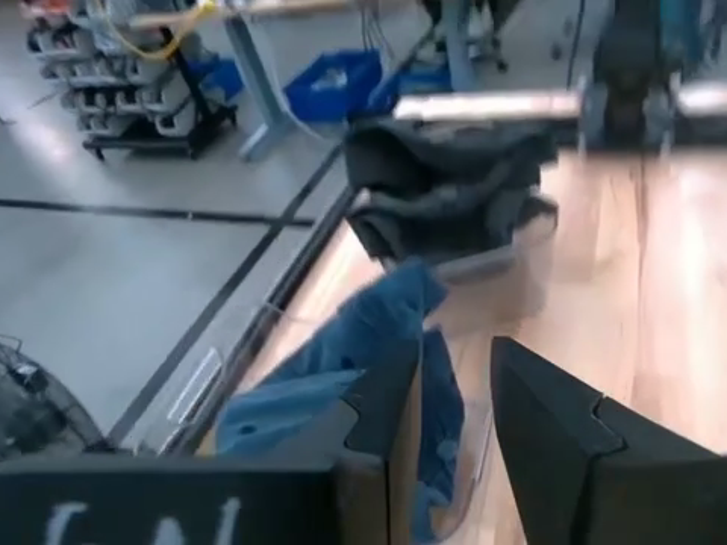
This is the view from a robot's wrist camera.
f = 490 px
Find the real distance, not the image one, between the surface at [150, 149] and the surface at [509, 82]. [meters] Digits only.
2.32
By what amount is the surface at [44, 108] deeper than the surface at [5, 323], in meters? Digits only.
2.23
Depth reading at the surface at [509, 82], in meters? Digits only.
2.79
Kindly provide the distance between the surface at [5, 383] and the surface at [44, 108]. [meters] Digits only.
4.22
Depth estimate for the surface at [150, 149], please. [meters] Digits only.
3.35
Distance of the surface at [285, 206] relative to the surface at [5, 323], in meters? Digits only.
1.34
